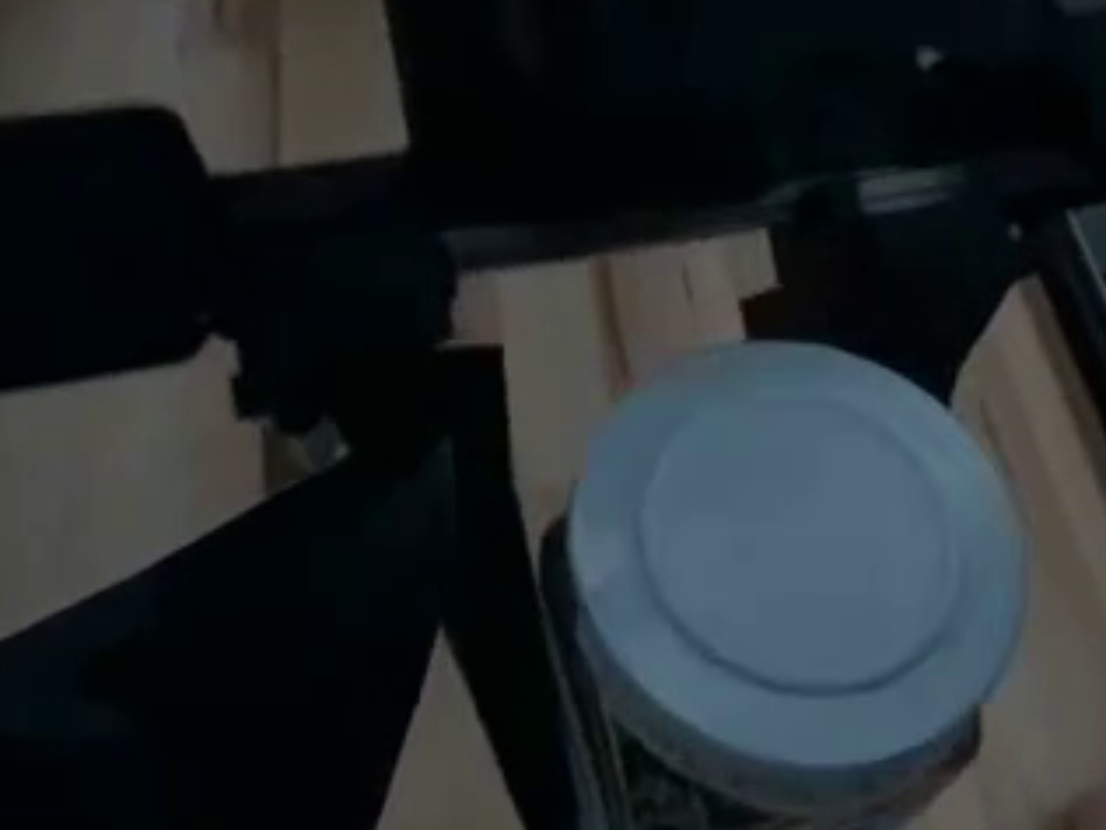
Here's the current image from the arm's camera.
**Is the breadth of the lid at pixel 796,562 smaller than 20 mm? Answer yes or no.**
No.

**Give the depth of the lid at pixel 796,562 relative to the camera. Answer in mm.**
That's 112 mm.

